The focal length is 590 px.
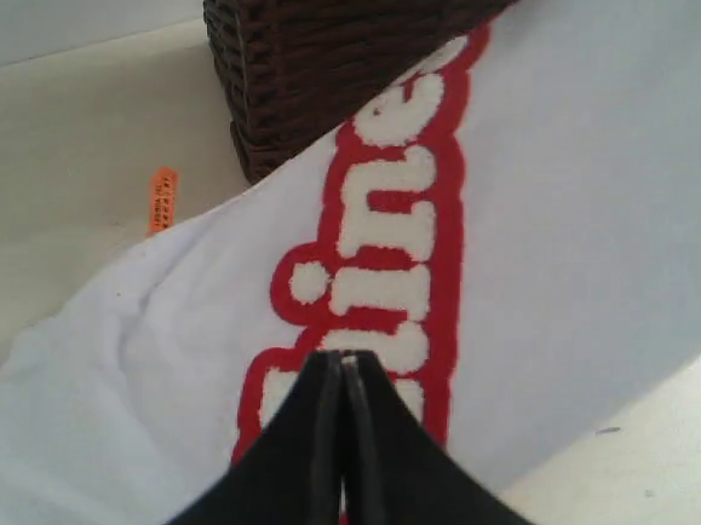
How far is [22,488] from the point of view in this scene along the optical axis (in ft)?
0.960

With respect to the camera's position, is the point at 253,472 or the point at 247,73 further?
the point at 247,73

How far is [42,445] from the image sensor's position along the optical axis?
30.5cm

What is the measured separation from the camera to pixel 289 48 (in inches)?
12.49

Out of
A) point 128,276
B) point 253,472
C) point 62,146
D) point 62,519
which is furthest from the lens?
point 62,146

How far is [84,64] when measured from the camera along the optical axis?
51.3 cm

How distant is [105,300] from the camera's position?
13.32 inches

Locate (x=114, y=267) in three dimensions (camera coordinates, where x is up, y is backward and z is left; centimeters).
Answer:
(-0.3, -34.7, 13.8)

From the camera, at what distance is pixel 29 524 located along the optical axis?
0.282 m

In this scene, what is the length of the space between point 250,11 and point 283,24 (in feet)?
0.060

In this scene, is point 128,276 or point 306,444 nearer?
point 306,444

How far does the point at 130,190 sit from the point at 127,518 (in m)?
0.222

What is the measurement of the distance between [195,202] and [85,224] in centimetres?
7.3

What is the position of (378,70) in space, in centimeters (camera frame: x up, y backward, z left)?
(11.2, -34.5, -1.6)

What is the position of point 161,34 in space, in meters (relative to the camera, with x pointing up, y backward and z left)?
(0.211, -0.542, 0.175)

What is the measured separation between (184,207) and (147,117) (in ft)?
0.357

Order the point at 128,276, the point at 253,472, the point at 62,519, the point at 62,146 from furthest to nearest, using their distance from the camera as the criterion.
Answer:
the point at 62,146 → the point at 128,276 → the point at 62,519 → the point at 253,472

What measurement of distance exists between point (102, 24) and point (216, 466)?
1.349 feet

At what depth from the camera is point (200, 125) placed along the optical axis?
462 millimetres

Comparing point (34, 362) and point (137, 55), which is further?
point (137, 55)

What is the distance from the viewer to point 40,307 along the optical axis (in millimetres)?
356

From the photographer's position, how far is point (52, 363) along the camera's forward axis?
327 millimetres

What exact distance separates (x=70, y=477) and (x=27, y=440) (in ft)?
0.109
